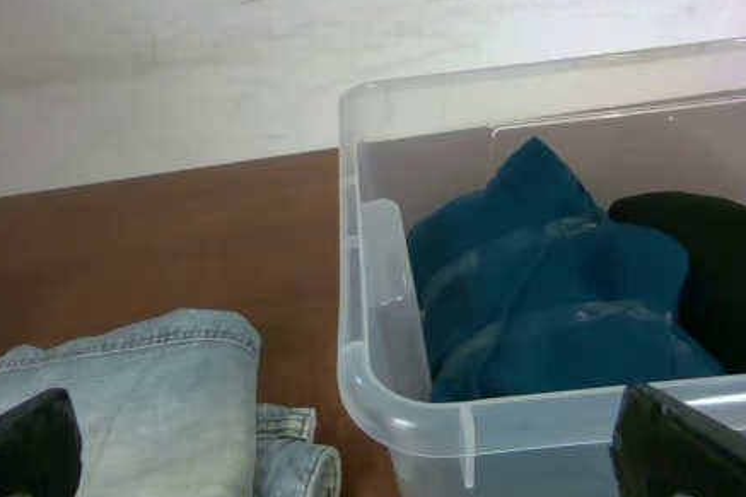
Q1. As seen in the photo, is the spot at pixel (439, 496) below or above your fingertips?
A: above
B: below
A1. B

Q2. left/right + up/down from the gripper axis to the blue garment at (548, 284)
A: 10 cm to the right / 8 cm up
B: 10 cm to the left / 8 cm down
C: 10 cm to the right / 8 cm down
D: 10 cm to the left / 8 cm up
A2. C

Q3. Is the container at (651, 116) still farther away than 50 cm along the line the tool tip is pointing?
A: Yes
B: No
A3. B

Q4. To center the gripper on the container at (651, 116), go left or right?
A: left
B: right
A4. B

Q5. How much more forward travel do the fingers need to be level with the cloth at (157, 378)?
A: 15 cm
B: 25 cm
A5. A

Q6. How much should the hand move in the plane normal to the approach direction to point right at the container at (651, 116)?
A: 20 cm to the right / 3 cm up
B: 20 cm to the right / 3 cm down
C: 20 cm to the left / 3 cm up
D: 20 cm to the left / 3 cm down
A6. B

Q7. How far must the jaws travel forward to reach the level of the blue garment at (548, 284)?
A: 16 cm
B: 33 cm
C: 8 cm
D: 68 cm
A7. A

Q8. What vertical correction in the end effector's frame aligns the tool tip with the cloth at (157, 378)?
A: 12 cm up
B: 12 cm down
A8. B

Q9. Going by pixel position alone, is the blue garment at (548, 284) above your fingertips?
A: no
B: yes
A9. B

